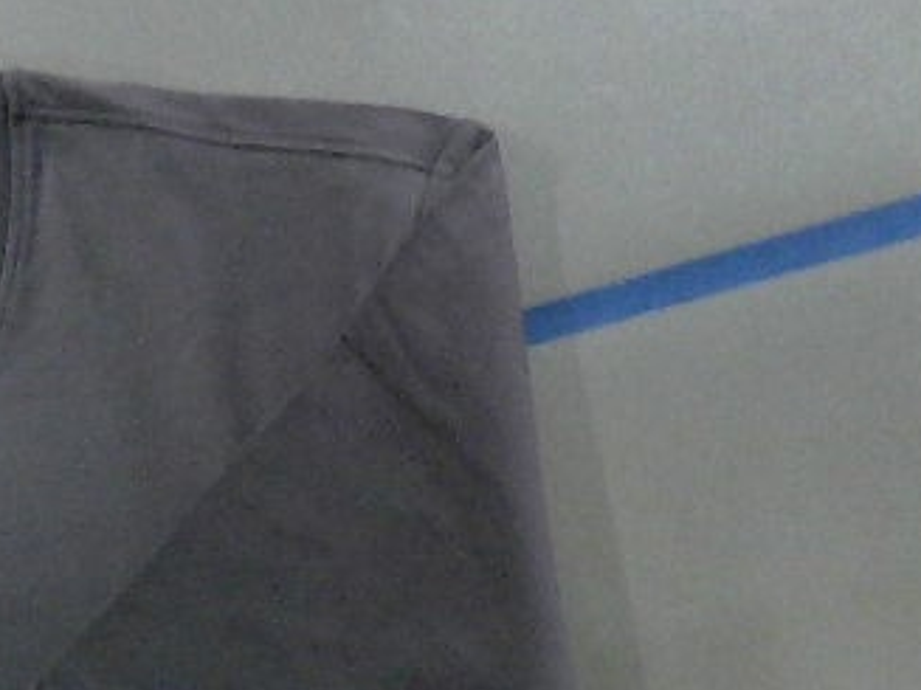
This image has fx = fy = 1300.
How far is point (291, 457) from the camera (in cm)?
34.4
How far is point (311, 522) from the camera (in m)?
0.34
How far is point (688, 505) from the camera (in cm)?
31.9
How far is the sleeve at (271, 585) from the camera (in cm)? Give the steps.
Actual span ≈ 12.1 cm
Edge pixels: (104, 612), (547, 543)
Span in the image = √((547 − 104)² + (612 − 543)²) = 448 px
Distance from the camera = focal length × actual span ÷ span in the image = 1300 × 12.1 ÷ 448 = 35.1 cm
